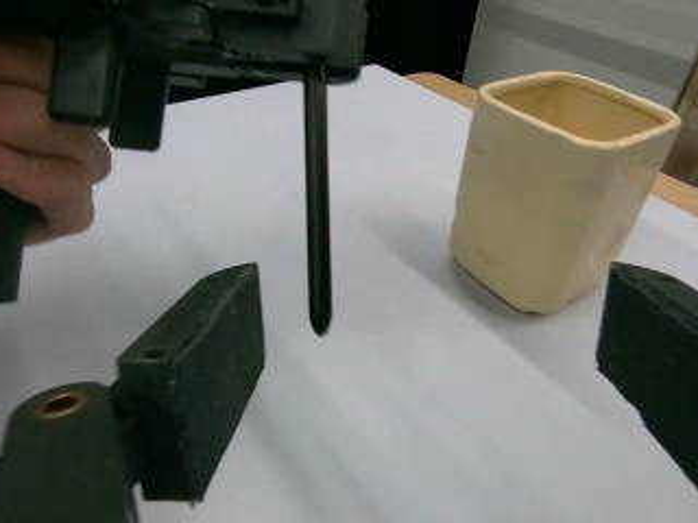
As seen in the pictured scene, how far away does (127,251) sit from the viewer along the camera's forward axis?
30.5 centimetres

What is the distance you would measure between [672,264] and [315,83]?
28.1 cm

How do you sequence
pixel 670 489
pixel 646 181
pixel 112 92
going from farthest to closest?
pixel 646 181 > pixel 670 489 > pixel 112 92

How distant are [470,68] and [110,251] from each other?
163.7cm

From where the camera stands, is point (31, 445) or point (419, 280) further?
point (419, 280)

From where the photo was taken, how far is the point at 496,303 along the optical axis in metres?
0.272

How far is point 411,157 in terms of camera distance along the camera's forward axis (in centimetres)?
41.0

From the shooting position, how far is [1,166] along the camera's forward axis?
15.5cm

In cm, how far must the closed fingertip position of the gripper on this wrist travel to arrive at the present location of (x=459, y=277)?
18.6

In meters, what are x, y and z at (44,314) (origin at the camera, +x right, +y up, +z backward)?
(-0.159, -0.028, -0.263)

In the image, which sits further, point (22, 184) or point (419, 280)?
point (419, 280)

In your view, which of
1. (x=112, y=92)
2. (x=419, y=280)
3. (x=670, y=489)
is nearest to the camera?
(x=112, y=92)

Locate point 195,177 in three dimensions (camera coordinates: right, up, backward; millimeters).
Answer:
(-117, 64, -375)

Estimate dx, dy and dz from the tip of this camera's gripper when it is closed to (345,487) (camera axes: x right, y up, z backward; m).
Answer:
(-0.020, -0.084, -0.079)

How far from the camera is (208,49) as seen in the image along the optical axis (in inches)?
5.98

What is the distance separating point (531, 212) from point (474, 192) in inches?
1.52

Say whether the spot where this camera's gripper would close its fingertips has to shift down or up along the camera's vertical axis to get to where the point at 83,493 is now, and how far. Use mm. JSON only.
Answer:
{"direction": "down", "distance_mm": 17}

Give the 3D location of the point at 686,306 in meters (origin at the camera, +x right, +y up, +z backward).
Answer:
(0.056, -0.007, -0.073)

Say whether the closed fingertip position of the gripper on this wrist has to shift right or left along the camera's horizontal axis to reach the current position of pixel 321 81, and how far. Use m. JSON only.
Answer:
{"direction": "left", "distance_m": 0.027}

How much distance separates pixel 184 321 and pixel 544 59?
5.360 ft

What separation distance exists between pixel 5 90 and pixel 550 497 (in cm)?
23.9

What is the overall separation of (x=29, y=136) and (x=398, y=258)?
201 mm

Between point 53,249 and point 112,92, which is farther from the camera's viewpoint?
point 53,249

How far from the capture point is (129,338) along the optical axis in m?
0.250

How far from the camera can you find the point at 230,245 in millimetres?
311

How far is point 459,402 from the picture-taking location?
8.70 inches

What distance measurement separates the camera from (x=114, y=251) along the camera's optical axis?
304 mm
